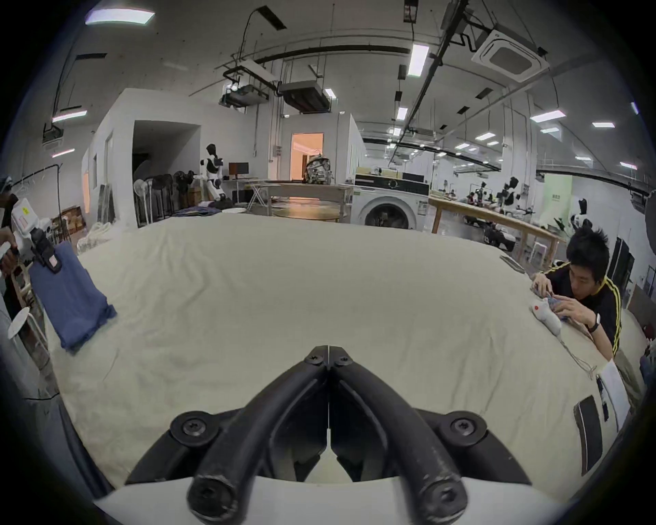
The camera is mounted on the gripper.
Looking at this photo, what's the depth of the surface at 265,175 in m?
5.672 meters
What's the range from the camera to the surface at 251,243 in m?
0.632 meters
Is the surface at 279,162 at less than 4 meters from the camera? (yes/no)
no
